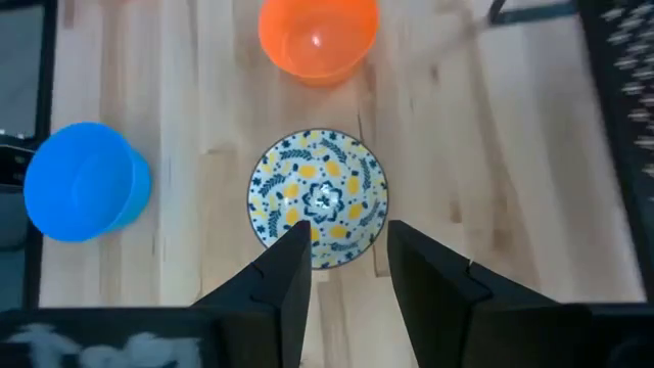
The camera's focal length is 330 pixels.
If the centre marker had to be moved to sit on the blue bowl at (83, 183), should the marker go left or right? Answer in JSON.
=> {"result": "left"}
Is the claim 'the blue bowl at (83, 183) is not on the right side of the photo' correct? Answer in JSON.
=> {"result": "yes"}
